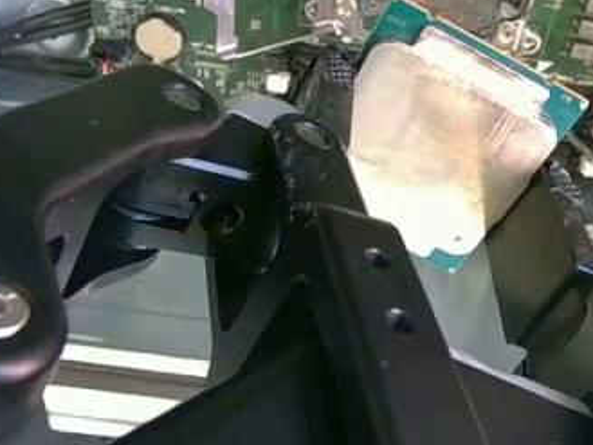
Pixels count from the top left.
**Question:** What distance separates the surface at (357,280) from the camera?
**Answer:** 79 millimeters

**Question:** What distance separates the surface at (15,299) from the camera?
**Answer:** 66 millimeters

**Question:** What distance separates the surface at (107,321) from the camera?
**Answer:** 236 millimeters

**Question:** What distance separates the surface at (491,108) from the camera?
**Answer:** 133 millimeters

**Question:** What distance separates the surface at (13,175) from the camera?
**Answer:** 79 millimeters

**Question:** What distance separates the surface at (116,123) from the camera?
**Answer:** 94 millimeters

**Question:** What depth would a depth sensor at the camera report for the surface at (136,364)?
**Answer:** 227 millimeters

